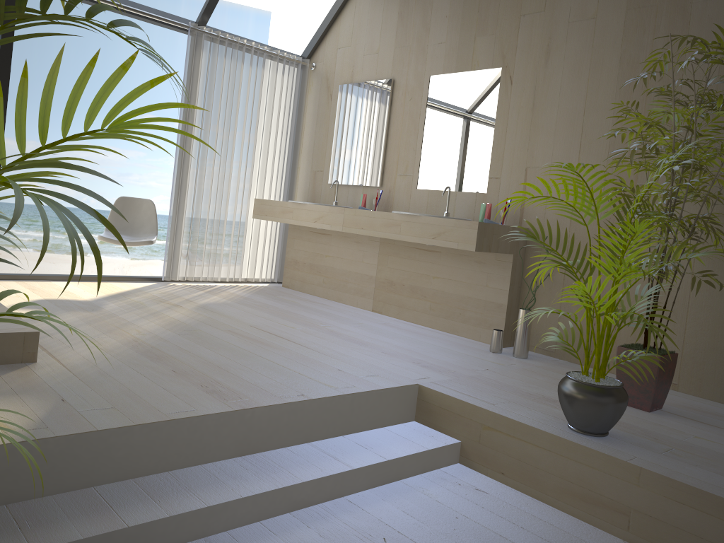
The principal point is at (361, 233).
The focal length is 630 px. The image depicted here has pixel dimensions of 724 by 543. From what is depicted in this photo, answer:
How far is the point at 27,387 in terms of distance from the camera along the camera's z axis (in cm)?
219

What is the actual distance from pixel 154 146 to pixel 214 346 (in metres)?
12.7

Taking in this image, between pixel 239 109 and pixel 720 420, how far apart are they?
416 centimetres

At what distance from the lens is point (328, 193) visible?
218 inches

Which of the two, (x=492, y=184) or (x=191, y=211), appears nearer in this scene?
(x=492, y=184)

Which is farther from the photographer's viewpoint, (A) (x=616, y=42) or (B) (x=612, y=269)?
(A) (x=616, y=42)

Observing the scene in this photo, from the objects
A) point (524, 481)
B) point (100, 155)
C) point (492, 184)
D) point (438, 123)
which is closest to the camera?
point (524, 481)

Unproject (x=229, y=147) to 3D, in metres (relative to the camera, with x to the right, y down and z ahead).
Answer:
(-1.13, -0.74, 5.34)

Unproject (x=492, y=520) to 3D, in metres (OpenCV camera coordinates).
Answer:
(0.45, 0.99, 2.17)

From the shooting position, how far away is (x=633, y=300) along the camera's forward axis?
351cm

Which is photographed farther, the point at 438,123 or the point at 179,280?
the point at 179,280

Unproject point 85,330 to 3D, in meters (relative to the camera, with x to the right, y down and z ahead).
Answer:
(-1.39, 0.49, 3.14)

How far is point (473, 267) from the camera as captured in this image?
4171 millimetres

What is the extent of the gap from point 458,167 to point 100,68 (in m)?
12.1

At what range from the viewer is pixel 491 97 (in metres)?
4.33

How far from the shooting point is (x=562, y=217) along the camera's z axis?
12.7ft

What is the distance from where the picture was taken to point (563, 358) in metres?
3.80

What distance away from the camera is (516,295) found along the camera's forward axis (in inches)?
158

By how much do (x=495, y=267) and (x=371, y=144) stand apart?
1649 millimetres

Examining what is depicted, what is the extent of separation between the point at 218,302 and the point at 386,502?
99.6 inches

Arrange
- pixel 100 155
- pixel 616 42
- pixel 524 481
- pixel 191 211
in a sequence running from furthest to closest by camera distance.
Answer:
pixel 100 155
pixel 191 211
pixel 616 42
pixel 524 481

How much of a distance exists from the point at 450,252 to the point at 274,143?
2.11 m

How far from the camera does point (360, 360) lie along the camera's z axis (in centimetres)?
317
